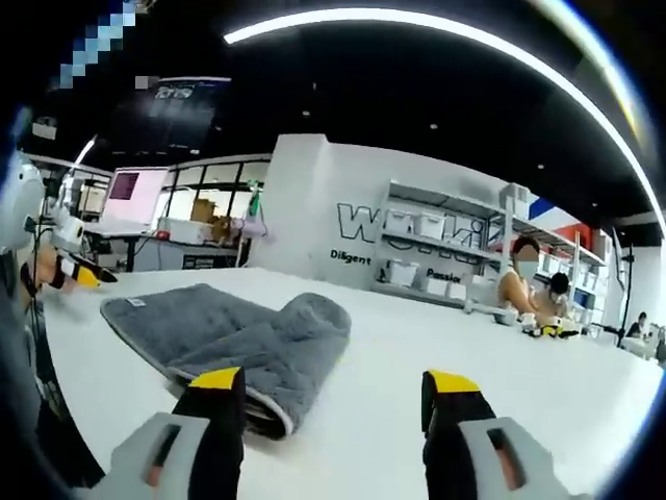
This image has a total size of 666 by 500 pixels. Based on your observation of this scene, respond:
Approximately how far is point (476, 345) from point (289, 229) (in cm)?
259.4

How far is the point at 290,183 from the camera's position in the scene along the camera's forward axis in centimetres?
273.7

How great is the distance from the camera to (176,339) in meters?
0.235

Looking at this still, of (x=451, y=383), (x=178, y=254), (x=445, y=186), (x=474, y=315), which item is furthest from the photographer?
(x=445, y=186)

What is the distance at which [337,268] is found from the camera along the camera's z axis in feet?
9.357

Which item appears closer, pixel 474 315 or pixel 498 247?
pixel 474 315

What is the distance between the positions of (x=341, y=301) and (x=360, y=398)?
550 mm

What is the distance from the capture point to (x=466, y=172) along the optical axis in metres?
2.473

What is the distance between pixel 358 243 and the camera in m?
2.793

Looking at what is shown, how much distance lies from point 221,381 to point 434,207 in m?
2.936

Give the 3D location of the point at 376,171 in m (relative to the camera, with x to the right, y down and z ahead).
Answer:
(0.563, -1.324, 2.732)

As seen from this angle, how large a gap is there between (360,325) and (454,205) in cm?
241.9

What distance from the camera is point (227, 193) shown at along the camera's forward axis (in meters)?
3.675

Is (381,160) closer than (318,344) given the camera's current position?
No

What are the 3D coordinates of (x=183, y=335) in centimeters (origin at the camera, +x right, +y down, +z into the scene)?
(-21.6, 9.6, 25.1)

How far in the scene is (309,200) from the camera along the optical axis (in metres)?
2.726

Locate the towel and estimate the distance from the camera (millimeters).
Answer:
(239,339), 259 millimeters

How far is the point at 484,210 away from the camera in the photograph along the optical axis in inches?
83.00
